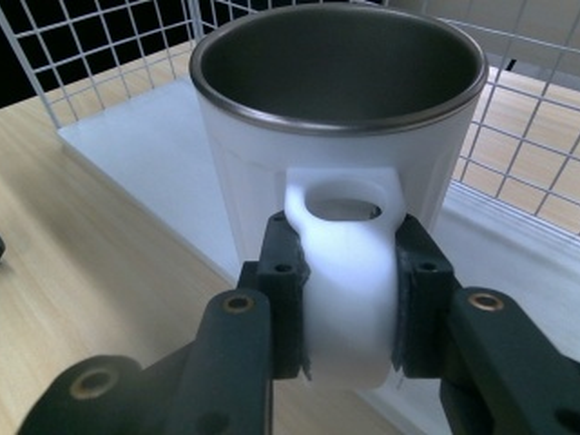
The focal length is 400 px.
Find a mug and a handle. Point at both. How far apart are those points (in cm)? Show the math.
Mug: at (339, 86), depth ≈ 18.9 cm
Handle: at (345, 203), depth ≈ 11.0 cm
Offset across the image ≈ 5.9 cm
Depth offset = 18.9 − 11.0 = 7.9 cm
Straight-line distance = √(offset across the image² + depth offset²) = √(5.9² + 7.9²) = 9.9 cm
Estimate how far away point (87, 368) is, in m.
0.059
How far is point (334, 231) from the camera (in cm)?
8.6
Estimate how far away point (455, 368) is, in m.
0.072
